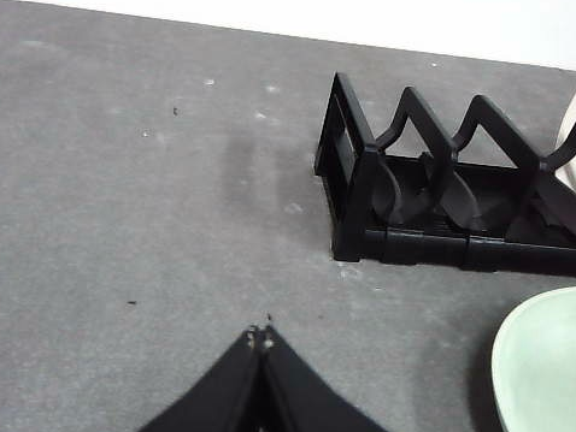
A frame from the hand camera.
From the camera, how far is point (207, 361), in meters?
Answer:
0.255 meters
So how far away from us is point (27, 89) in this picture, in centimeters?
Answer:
46.7 centimeters
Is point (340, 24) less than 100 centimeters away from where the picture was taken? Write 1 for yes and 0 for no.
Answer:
1
